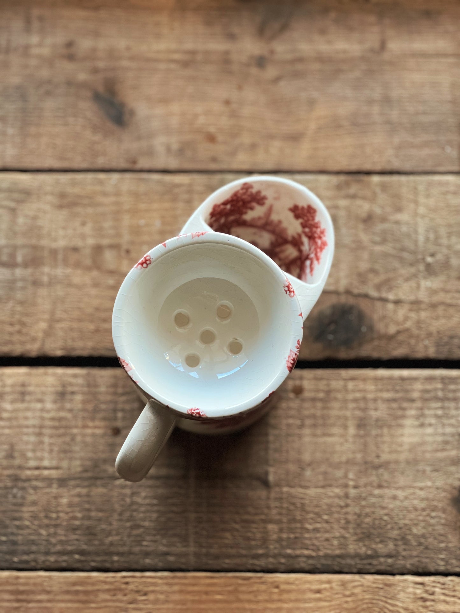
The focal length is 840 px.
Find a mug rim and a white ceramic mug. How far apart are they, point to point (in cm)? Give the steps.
Mug rim: at (176, 246), depth ≈ 39.2 cm
White ceramic mug: at (220, 311), depth ≈ 42.0 cm
Gap across the image ≈ 3.7 cm
Depth gap = 42.0 − 39.2 = 2.8 cm
Distance = √(gap across the image² + depth gap²) = √(3.7² + 2.8²) = 4.6 cm
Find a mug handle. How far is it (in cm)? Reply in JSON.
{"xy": [145, 442], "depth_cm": 37.8}
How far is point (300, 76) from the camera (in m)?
0.501
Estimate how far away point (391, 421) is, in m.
0.472
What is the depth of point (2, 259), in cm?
48.2
